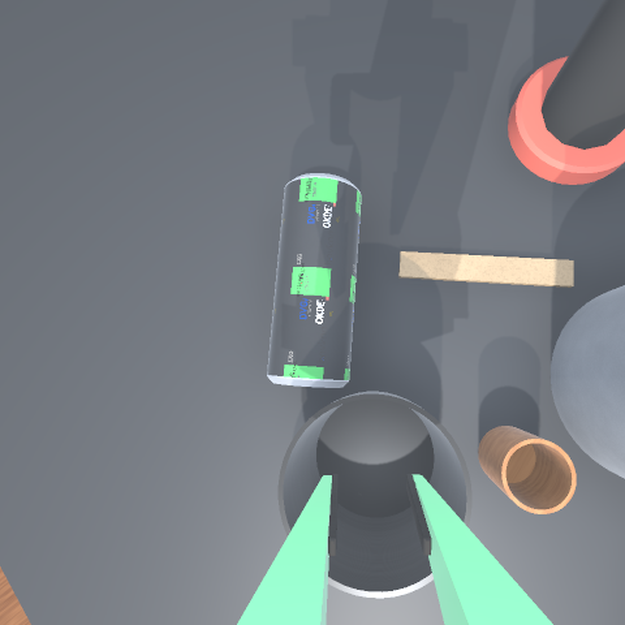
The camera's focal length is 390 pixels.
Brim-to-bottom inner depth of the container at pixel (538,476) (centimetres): 4.8
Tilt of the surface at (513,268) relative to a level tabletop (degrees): 0
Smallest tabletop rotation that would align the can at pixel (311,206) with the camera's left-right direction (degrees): 85
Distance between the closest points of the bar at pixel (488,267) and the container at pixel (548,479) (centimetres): 9.8
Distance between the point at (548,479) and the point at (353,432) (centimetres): 12.3
